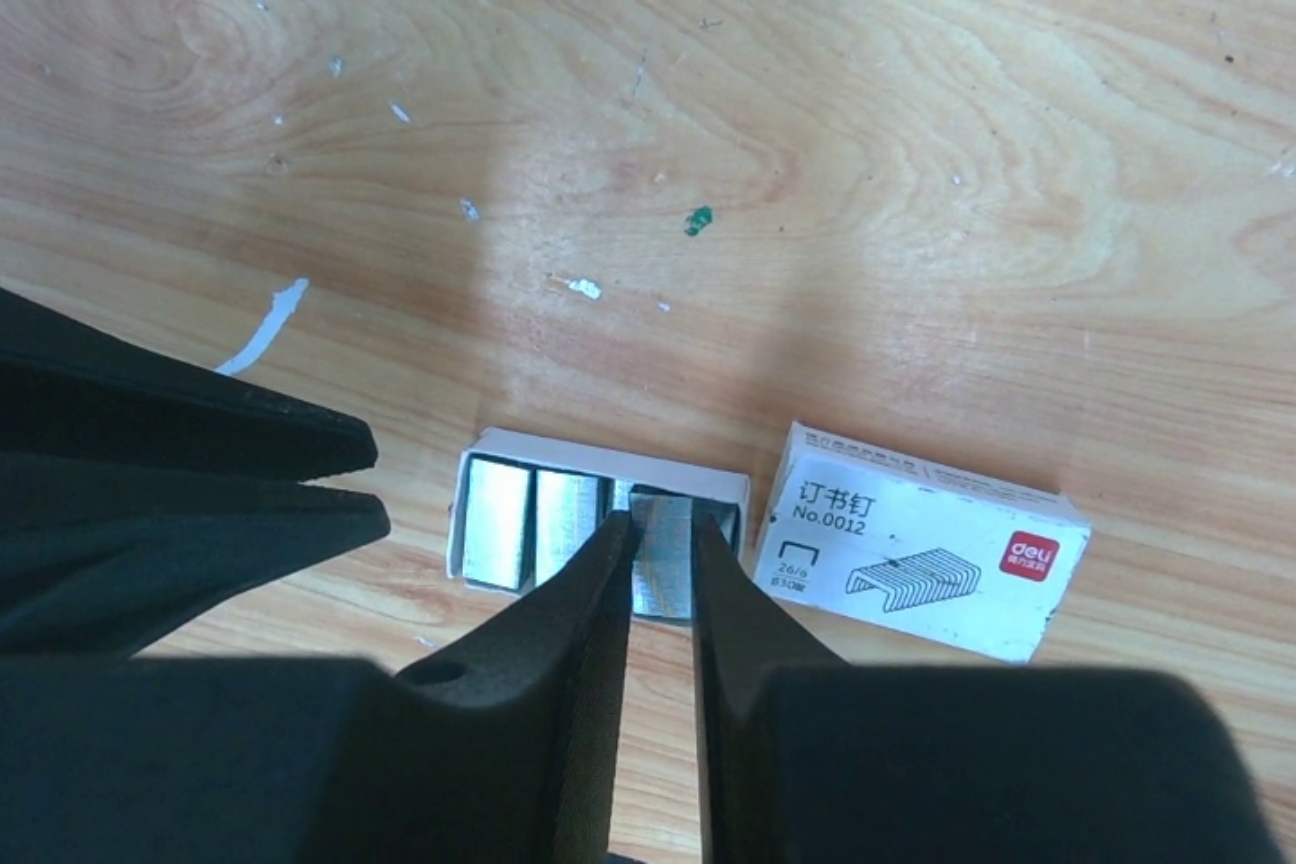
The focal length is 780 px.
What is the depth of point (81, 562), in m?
0.103
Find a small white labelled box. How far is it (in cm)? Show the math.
Position in the image: (909, 544)
Opposite edges: (769, 505), (1066, 587)
Apparent size = sqrt((1066 - 769)^2 + (587 - 505)^2) = 308 px
Physical size: about 5.5 cm
Depth = focal length * physical size / apparent size = 780 * 5.5 / 308 = 13.9 cm
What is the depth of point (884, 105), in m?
0.132
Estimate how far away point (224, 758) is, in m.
0.031
